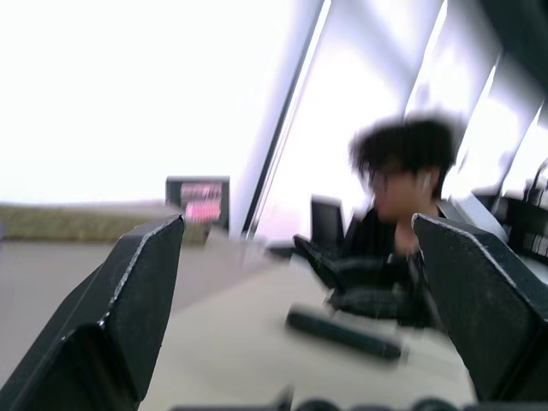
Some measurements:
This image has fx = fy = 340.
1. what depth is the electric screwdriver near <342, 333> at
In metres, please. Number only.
0.491
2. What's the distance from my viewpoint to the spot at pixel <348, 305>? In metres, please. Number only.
0.250
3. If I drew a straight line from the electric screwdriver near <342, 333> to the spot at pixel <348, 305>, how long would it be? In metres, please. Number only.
0.269
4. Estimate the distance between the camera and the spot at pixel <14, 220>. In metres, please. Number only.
0.475
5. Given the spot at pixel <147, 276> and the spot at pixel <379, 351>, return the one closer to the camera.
spot at pixel <147, 276>
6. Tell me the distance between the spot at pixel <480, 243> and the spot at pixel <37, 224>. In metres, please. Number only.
0.578
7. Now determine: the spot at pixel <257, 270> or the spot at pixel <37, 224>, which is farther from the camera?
spot at pixel <257, 270>
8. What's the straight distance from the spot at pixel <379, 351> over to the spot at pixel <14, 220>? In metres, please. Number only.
0.551
